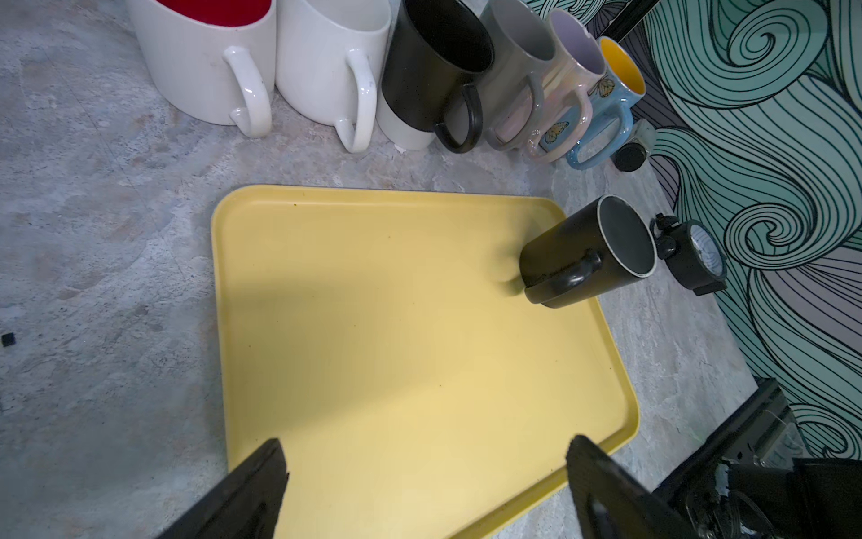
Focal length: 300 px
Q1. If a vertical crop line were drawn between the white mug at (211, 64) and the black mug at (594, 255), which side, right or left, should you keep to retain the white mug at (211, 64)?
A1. left

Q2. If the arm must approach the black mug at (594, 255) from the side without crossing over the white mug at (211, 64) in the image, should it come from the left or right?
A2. right

